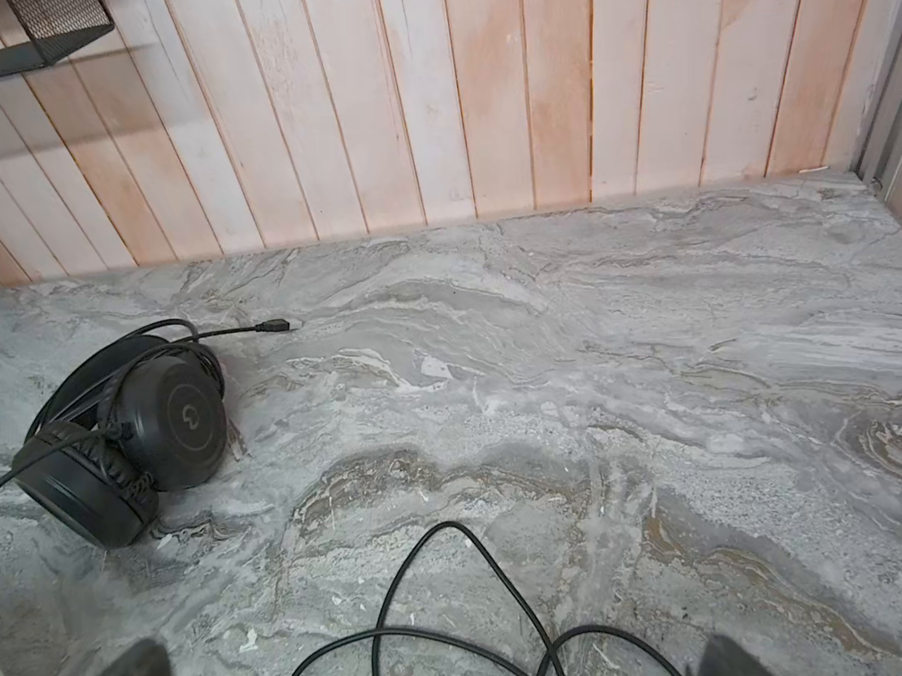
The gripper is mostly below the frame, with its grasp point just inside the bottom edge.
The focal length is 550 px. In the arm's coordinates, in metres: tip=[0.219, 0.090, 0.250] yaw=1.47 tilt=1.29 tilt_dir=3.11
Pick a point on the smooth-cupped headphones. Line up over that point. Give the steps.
Smooth-cupped headphones: pixel (138, 418)
Spot straight below the gripper: below the picture
Error right in the picture ≈ -0.245 m
Error up in the picture ≈ 0.227 m
Picture right, in the arm's axes = (cos(yaw), sin(yaw)) = (cos(1.47), sin(1.47)) = (0.101, 0.995)
Picture up, in the arm's axes = (-sin(yaw), cos(yaw)) = (-0.995, 0.101)
Move = error right * picture right + error up * picture up = -0.245 * (0.101, 0.995) + 0.227 * (-0.995, 0.101) = (-0.251, -0.221) m
Goal = tip + move = (0.219, 0.090) + (-0.251, -0.221) = (-0.032, -0.131) m
Distance to move = sqrt((-0.251)^2 + (-0.221)^2) = 0.334 m
Already lined up (within 0.02 m)? 0.334 >= 0.02, so no
